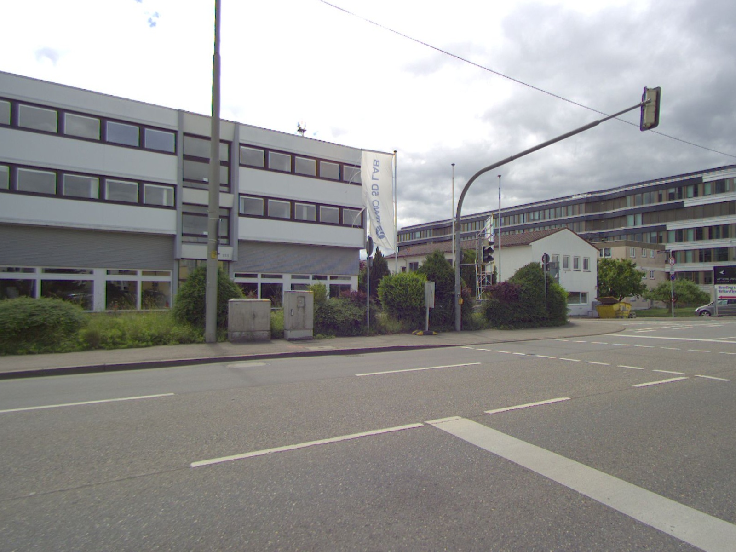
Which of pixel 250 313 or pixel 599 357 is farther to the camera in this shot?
pixel 250 313

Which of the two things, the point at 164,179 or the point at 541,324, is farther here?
the point at 164,179

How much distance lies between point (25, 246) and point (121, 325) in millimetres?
20683

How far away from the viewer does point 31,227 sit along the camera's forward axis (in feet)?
88.7

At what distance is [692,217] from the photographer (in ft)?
242

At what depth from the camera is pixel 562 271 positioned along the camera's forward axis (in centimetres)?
4446

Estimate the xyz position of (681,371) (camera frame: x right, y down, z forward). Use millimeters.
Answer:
(5400, 1576, 7697)

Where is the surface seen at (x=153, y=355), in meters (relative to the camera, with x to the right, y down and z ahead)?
(-4.49, 1.60, 9.57)

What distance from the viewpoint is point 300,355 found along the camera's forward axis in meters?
10.4

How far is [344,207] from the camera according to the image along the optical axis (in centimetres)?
4111

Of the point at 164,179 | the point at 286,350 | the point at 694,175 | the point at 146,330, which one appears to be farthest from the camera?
the point at 694,175

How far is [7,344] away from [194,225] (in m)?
27.1

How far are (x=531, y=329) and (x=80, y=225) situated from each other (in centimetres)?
2696

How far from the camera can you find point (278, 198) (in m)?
37.1

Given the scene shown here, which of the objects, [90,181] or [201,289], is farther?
[90,181]

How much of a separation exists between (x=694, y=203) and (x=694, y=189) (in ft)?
7.35

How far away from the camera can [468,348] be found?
1151cm

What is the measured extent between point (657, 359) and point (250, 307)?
388 inches

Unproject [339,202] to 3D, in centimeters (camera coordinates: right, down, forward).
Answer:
(-237, -585, 3766)

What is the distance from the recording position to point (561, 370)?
787cm

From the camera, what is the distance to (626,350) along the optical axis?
10.7 metres

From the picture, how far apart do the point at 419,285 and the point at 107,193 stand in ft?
92.7

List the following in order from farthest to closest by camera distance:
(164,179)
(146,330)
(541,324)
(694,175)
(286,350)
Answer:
(694,175), (164,179), (541,324), (146,330), (286,350)
